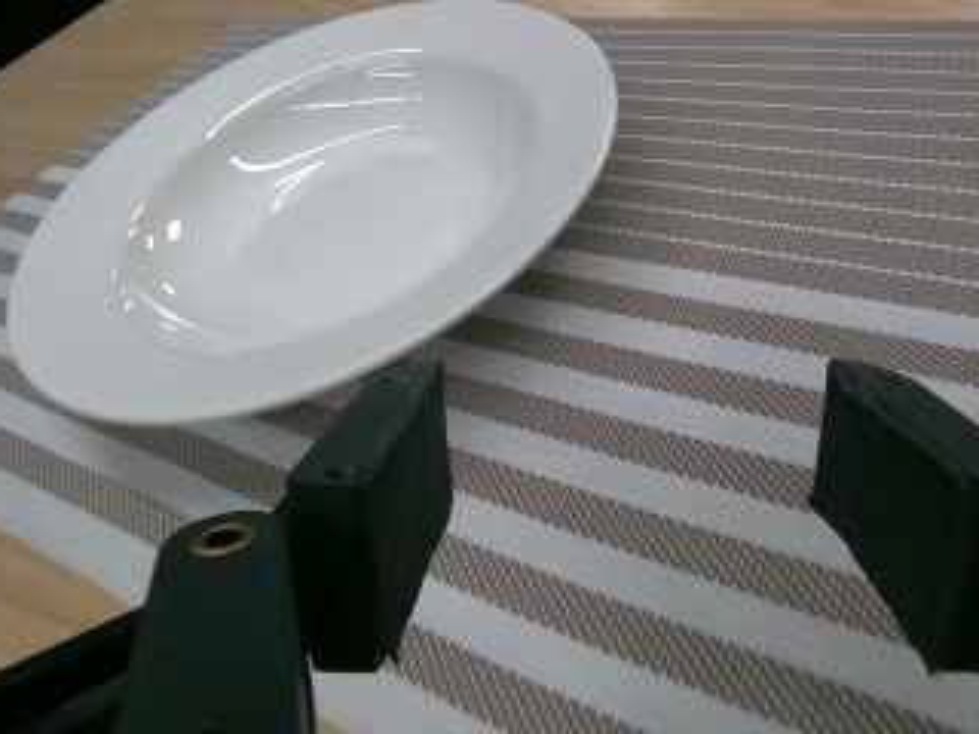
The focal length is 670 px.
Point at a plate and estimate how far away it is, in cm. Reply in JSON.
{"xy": [331, 197], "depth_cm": 26.8}
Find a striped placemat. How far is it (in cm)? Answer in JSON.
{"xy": [830, 215], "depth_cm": 21.0}
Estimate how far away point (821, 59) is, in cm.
26.1
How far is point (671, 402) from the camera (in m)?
0.18
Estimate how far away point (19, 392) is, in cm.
24.3
